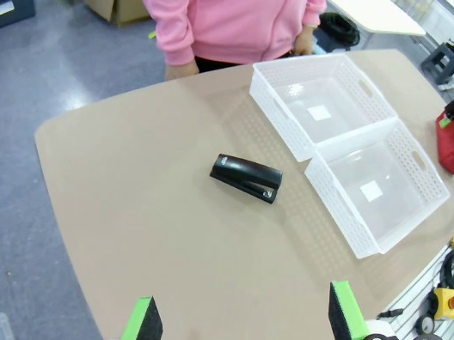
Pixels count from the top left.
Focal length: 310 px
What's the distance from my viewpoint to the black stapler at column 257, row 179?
About 19.5 inches

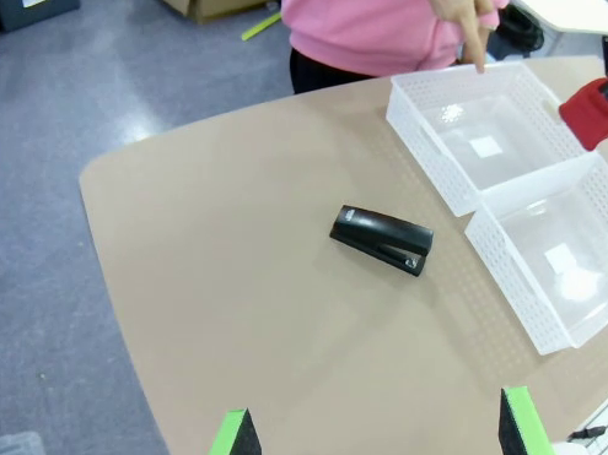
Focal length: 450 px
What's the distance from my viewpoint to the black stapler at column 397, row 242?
About 19.5 inches

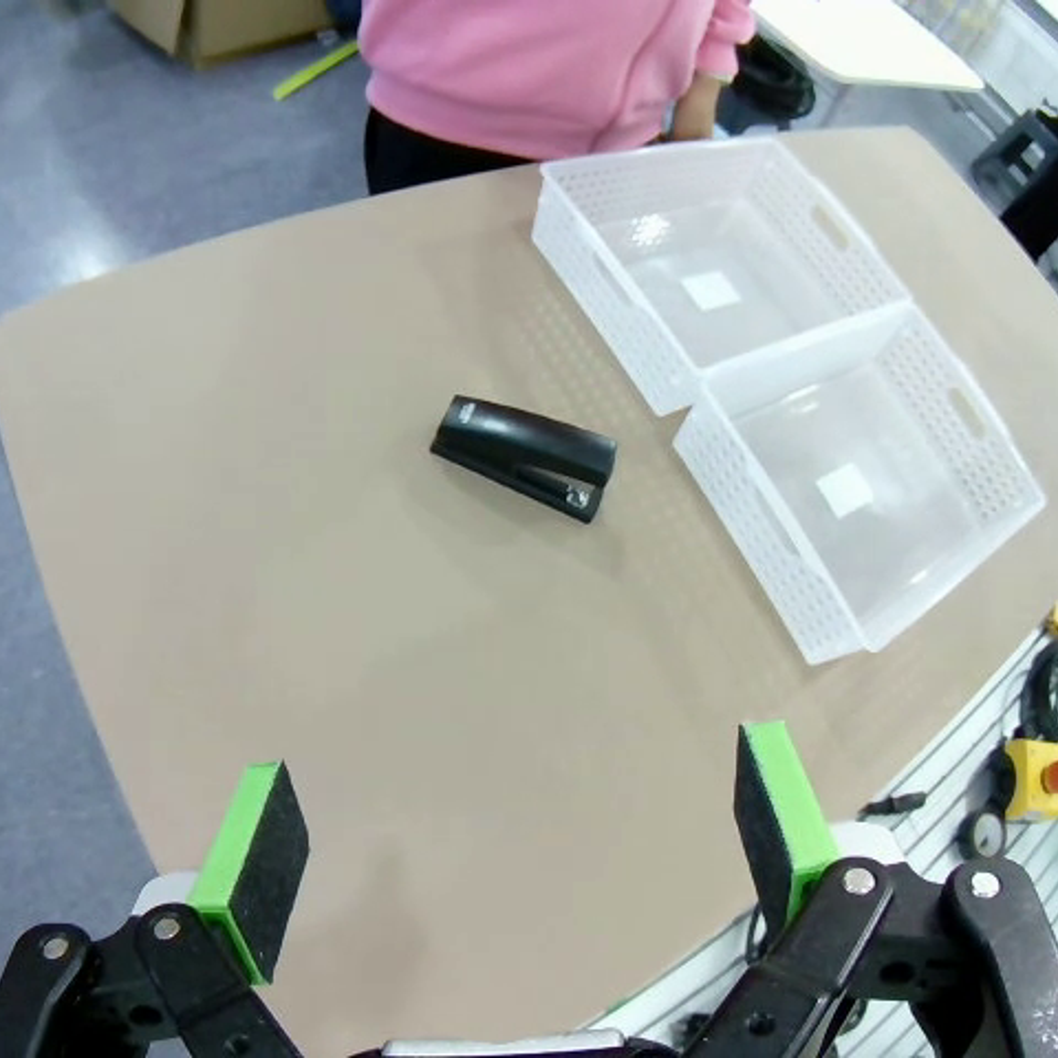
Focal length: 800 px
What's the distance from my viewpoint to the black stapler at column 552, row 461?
About 19.5 inches

